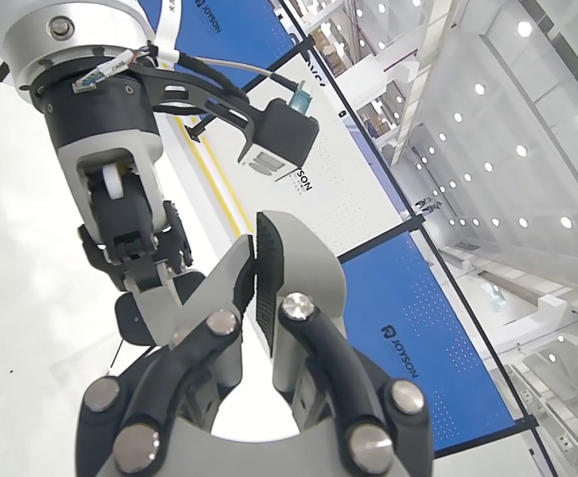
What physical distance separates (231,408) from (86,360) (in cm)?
24.3

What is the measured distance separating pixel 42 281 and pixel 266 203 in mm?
1308

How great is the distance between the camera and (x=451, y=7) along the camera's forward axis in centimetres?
316.0

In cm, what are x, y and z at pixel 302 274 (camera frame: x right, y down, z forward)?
(0.4, 1.1, 10.4)

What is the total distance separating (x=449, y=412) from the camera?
183.9 cm

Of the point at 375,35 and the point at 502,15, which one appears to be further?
the point at 375,35

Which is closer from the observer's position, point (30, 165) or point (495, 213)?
point (30, 165)

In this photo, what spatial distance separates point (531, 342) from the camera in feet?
13.111

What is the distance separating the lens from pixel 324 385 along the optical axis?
80mm

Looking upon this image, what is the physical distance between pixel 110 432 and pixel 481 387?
2117 mm

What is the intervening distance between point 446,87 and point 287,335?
16.637 ft

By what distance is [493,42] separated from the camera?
3.271 meters

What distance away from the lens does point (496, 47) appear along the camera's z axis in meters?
3.278

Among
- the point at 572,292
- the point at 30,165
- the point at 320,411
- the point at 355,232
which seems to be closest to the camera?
the point at 320,411

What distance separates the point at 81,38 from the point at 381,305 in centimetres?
166.1

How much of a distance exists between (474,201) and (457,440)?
4.332m

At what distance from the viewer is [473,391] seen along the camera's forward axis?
5.823 feet

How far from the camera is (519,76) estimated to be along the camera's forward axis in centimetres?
327.7

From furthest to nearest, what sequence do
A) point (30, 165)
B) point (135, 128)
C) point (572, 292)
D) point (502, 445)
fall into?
point (572, 292), point (502, 445), point (30, 165), point (135, 128)

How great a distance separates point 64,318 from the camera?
0.331 meters

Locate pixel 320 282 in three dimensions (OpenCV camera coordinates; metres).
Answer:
(0.010, 0.014, 0.104)

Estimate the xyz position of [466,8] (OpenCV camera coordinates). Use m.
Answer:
(1.919, -2.461, 3.220)

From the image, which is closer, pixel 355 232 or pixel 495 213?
pixel 355 232
